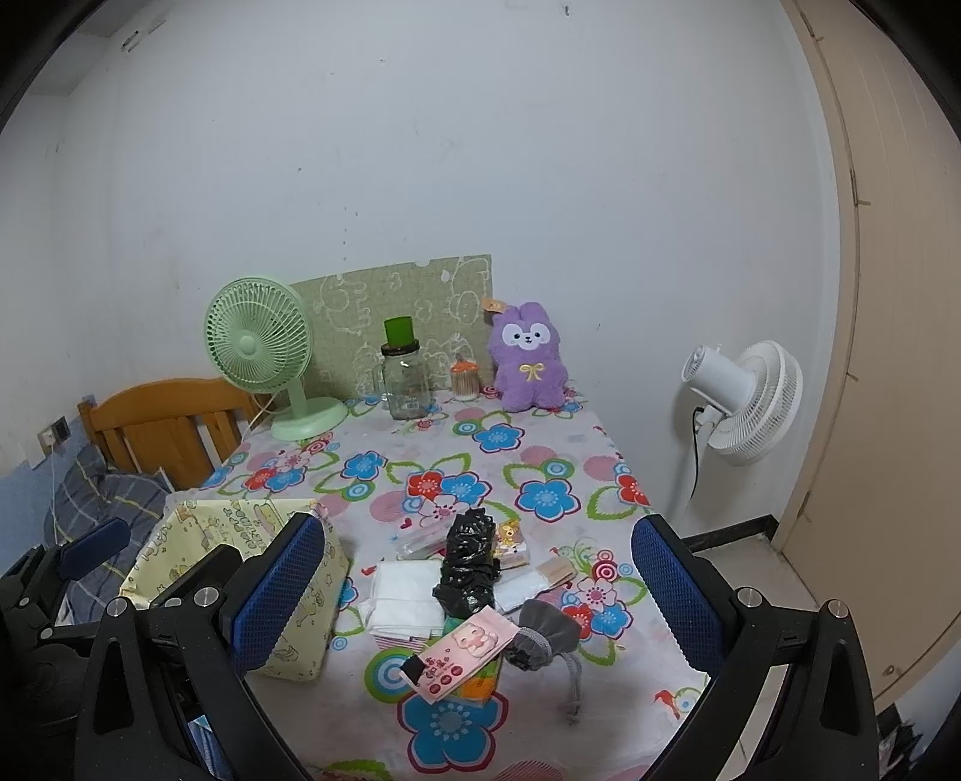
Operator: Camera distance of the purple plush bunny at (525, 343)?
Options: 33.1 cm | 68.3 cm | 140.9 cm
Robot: 68.3 cm
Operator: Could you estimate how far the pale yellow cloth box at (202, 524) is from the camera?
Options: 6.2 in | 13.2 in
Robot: 13.2 in
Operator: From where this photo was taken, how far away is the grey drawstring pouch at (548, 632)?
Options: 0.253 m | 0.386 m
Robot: 0.253 m
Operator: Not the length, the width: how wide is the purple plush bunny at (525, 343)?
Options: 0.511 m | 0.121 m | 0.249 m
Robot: 0.121 m
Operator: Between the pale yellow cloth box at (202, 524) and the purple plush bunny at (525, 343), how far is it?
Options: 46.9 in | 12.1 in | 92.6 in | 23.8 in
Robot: 23.8 in
